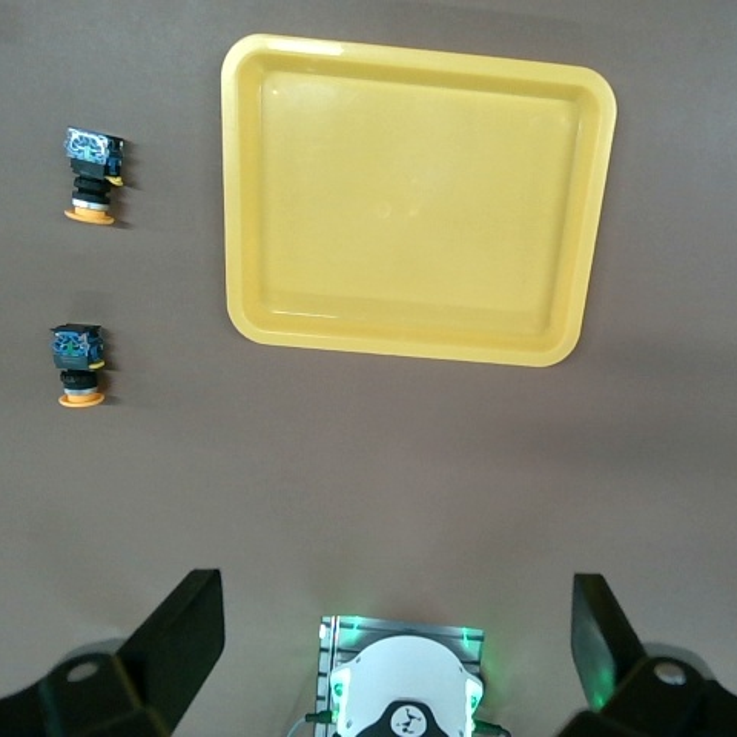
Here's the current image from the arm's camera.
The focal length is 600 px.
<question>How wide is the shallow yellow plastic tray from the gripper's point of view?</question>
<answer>It's about 13.1 inches across.</answer>
